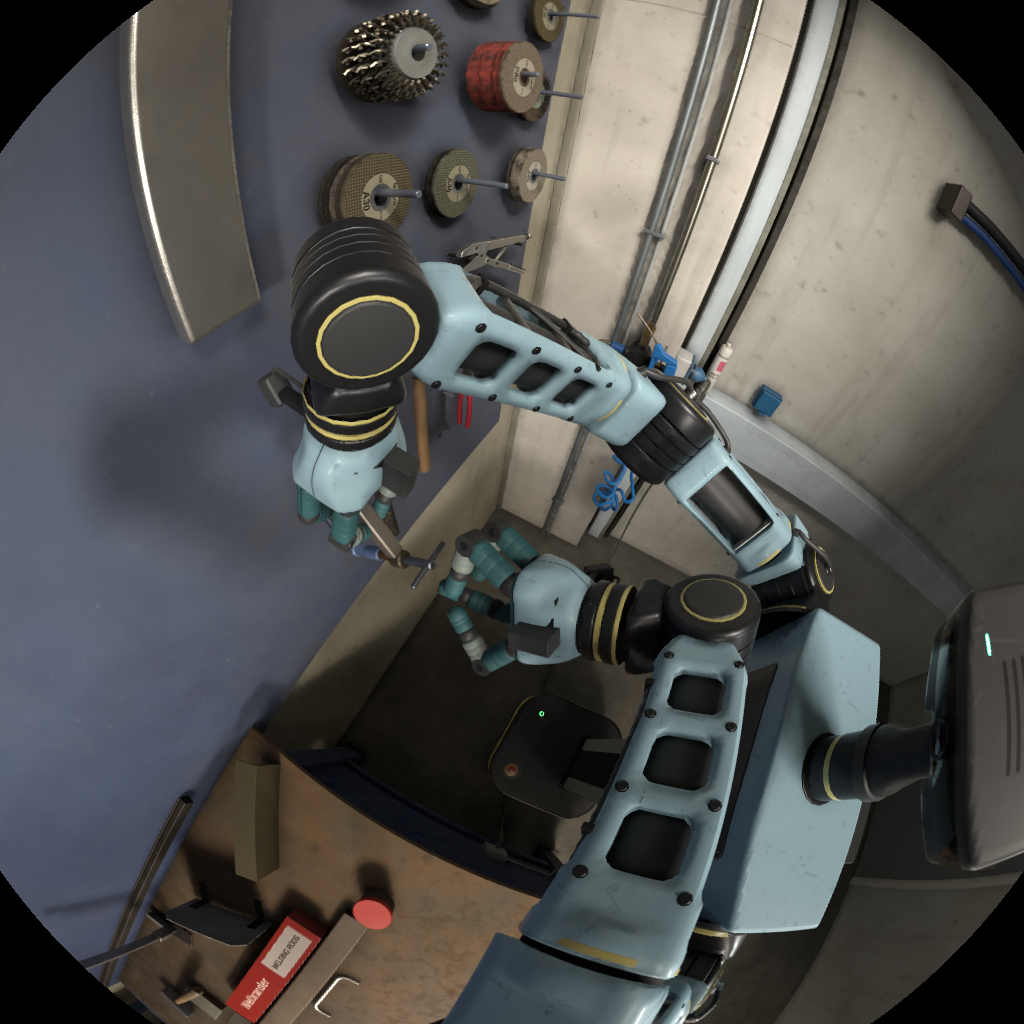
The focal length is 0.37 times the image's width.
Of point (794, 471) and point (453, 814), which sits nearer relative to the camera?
point (794, 471)

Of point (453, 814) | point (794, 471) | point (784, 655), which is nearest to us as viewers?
point (784, 655)

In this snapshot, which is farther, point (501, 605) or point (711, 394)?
point (711, 394)

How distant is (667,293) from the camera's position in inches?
31.77

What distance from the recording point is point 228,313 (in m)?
0.245

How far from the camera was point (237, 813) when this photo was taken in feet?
1.348

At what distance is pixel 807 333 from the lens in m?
0.813

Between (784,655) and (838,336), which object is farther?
(838,336)

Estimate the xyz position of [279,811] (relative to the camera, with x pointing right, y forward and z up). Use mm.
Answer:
(-492, 509, -634)

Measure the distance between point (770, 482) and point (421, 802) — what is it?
192.3 centimetres

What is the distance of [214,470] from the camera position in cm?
35.2

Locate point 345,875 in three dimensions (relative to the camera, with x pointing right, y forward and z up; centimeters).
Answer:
(-34.2, 45.9, -74.6)

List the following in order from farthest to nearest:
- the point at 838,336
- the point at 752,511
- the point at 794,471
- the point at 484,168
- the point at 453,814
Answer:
the point at 453,814
the point at 794,471
the point at 838,336
the point at 484,168
the point at 752,511

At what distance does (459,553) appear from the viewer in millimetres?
282

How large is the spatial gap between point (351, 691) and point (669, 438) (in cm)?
134.9

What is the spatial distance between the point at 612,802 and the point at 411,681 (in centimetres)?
156.9

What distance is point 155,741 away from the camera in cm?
32.8

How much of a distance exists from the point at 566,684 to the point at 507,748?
471 millimetres

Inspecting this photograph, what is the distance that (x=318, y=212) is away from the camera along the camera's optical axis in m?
0.282

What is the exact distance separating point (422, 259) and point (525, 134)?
0.385 meters

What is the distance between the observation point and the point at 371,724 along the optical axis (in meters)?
1.344

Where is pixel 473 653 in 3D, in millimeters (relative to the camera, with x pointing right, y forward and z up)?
(-33, 304, -120)

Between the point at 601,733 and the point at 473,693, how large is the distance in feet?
1.866
